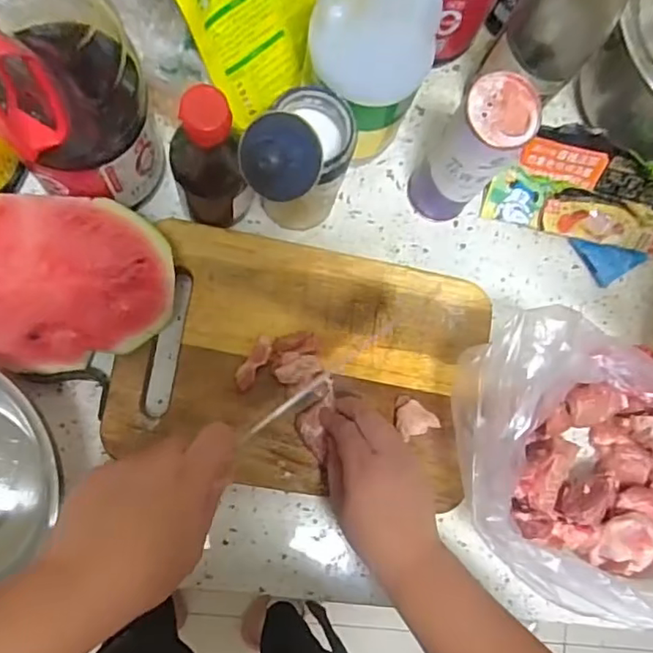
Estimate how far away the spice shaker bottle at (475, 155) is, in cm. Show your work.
Endpoints: (526, 79), (421, 216)
Physical size ~ 13.7 cm
Size in pixels = sqrt((526 - 421)**2 + (216 - 79)**2) = 173 px
Focal length ~ 570 px
Distance from the camera = focal length * physical size / size in pixels = 570 * 13.7 / 173 = 45.1 cm
